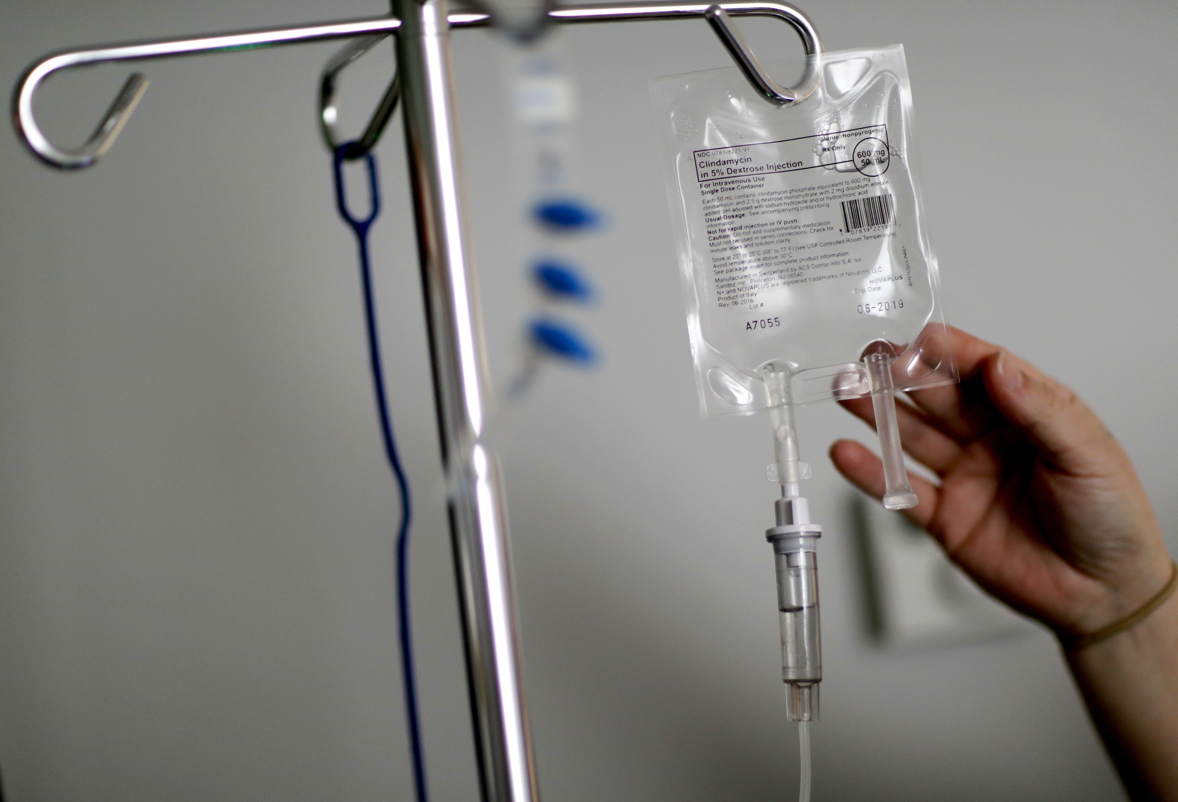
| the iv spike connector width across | 1.7 centimeters |
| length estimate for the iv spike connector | 13.7 centimeters |
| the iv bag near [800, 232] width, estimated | 10.0 centimeters |
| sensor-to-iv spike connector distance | 41.4 centimeters |
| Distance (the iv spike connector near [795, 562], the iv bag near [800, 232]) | 13.3 centimeters |
